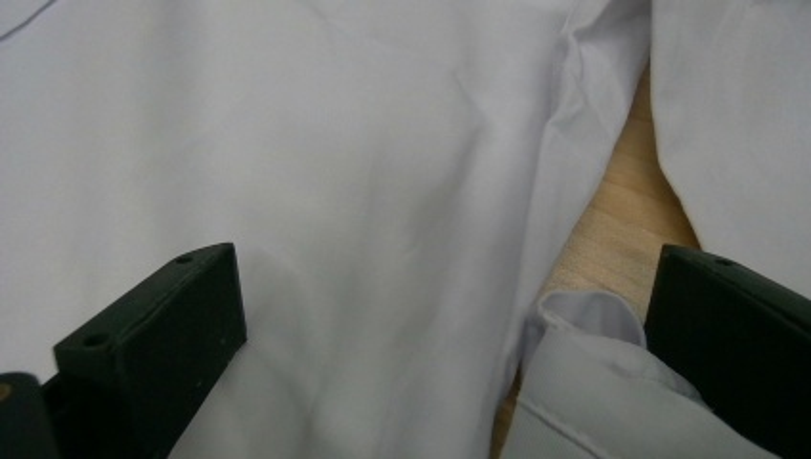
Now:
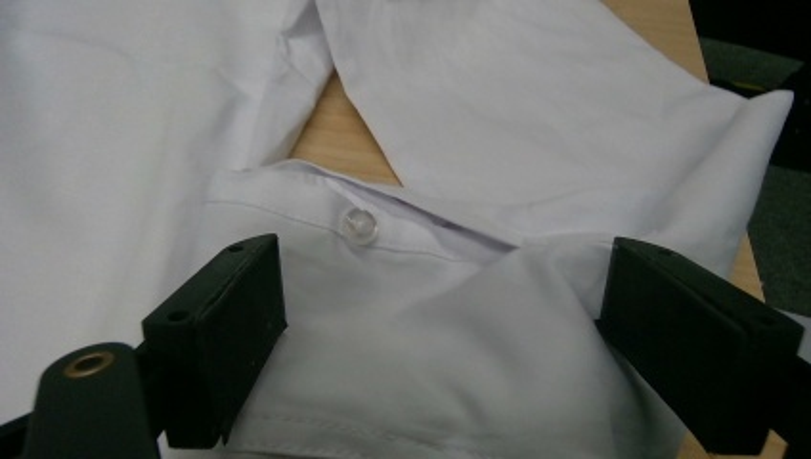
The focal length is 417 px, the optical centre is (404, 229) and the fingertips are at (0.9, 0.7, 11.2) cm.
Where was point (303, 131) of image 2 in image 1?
[583, 214]
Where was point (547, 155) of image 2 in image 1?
out of view
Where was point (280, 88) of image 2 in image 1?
[564, 138]
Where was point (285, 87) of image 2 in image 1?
[572, 136]
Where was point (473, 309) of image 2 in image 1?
out of view
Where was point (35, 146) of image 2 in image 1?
[196, 140]
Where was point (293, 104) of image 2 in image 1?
[581, 170]
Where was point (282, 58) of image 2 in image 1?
[575, 83]
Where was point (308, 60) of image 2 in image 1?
[607, 90]
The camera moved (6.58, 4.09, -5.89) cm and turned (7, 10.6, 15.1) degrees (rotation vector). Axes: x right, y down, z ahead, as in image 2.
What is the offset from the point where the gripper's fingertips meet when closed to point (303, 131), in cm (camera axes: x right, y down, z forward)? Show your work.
Same point in image 1: (583, 214)
Lens distortion: small
With the camera's turn undone = (583, 214) rotated by (-7, -10.6, -15.1) degrees = (495, 230)
Disparity in x = 495 − 303 = 192 px
Pixels from centre = 495 − 404 = 91 px
Depth = (focal length × move right − pixels from centre × move ahead) / disparity = (417 × 6.58 − 91 × (-5.89)) / 192 = (2743.86 − (-535.99)) / 192 = 3279.85 / 192 = 17.1 cm
Right of the camera = (x − centre x) × depth / focal length = (303 − 404) × 17.1 / 417 = -4.1 cm
Down from the camera = (y − centre y) × depth / focal length = (131 − 229) × 17.1 / 417 = -4.0 cm
From the fingertips = (right, down, depth) − fingertips = (-4.1, -4.0, 17.1) − (0.9, 0.7, 11.2) = (-5.0, -4.7, 5.9) cm
Between the fingers? no
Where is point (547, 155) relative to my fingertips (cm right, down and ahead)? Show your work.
Same point in image 1: out of view, so can't triangulate
Depth by eye ≈ 17.0 cm
Right of the camera = (x − centre x) × depth / focal length = (547 − 404) × 17.0 / 417 = 5.8 cm
Down from the camera = (y − centre y) × depth / focal length = (155 − 229) × 17.0 / 417 = -3.0 cm
From the fingertips = (right, down, depth) − fingertips = (5.8, -3.0, 17.0) − (0.9, 0.7, 11.2) = (4.9, -3.7, 5.8) cm
Between the fingers? no
